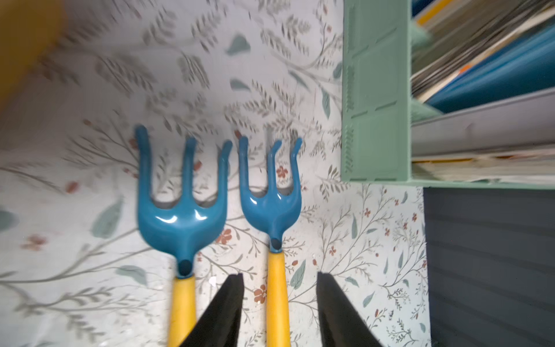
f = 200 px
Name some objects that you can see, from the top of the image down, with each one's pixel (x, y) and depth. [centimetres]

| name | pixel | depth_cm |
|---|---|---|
| green plastic file holder | [376, 142] | 24.0 |
| blue garden hand fork | [272, 214] | 21.3 |
| blue garden hand fork | [180, 231] | 16.5 |
| yellow object | [183, 320] | 15.8 |
| yellow object | [278, 326] | 20.3 |

